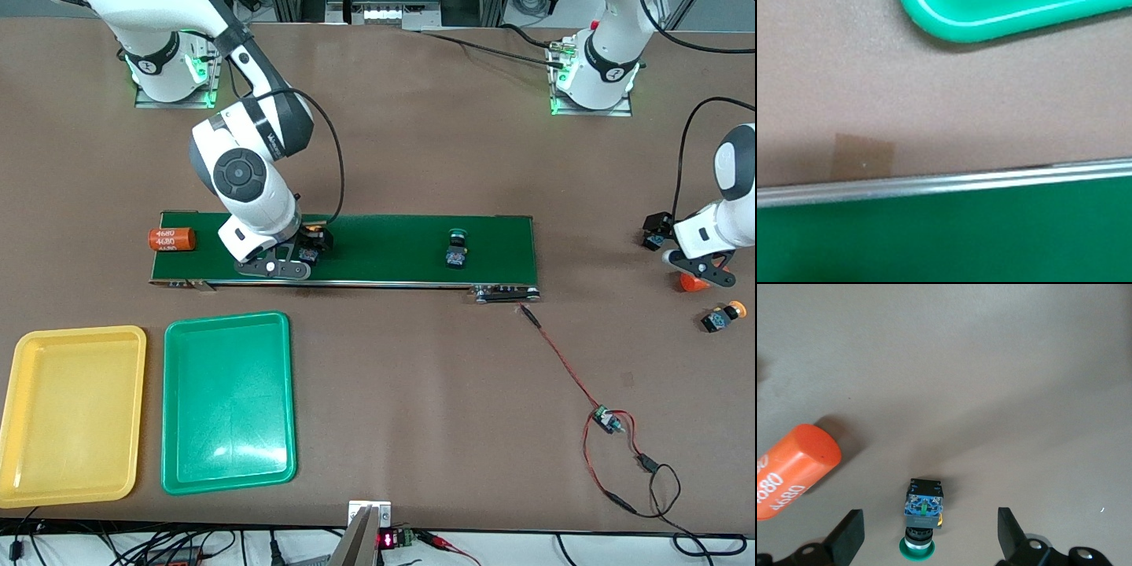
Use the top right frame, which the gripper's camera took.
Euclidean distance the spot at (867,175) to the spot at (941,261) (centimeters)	7.9
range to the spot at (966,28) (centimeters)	21.6
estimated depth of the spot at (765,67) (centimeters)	23.3
